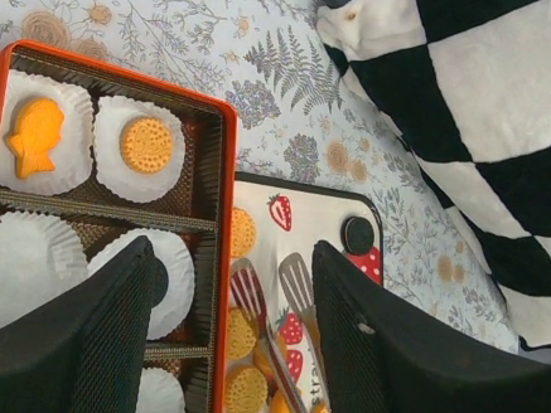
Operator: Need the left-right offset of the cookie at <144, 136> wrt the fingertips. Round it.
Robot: Around 8 centimetres to the left.
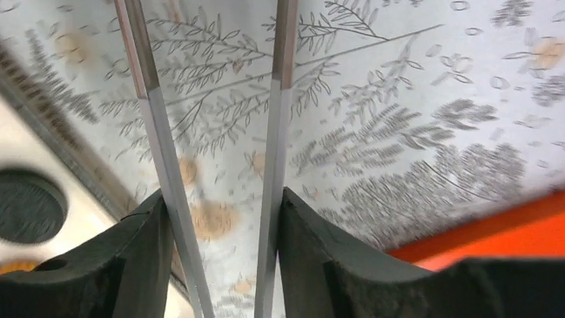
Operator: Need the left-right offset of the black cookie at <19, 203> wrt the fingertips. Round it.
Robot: Around 10 centimetres to the left.
